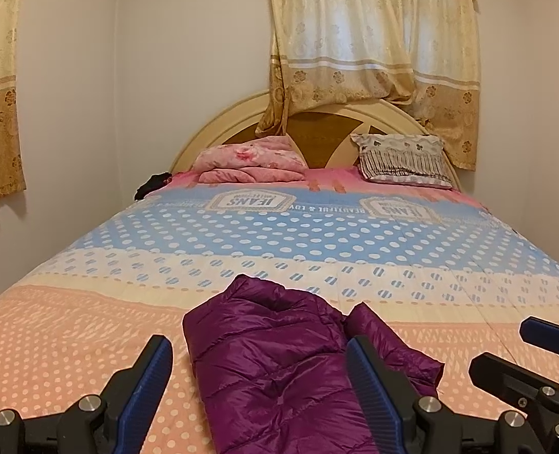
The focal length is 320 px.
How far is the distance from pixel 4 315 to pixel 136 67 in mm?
2091

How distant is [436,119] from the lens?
186.6 cm

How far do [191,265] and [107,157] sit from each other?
1831 millimetres

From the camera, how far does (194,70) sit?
1927 millimetres

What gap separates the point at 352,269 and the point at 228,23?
1899mm

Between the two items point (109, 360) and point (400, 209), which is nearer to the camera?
point (109, 360)

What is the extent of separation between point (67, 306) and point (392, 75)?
78.58 inches

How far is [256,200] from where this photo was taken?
1252 millimetres

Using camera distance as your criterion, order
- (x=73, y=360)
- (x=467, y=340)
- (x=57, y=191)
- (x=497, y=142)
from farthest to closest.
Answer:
(x=497, y=142) > (x=57, y=191) > (x=467, y=340) > (x=73, y=360)

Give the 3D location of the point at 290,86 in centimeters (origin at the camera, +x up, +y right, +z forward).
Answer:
(87.4, 8.0, 184.2)

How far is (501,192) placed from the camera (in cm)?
188.7

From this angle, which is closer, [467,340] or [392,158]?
[467,340]

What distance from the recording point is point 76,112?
1.66m

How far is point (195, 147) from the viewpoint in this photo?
206.4cm

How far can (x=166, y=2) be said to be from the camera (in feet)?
5.82

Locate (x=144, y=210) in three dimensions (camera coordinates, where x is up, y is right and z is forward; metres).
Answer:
(0.070, -0.516, 1.143)

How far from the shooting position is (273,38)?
1745 mm

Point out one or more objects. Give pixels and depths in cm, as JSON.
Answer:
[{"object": "patterned pillow", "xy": [404, 158], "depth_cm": 171.8}, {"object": "purple puffer jacket", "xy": [286, 391], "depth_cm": 28.1}, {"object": "bed", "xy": [50, 355], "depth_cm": 37.2}, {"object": "pink folded blanket", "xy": [250, 160], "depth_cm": 157.6}]
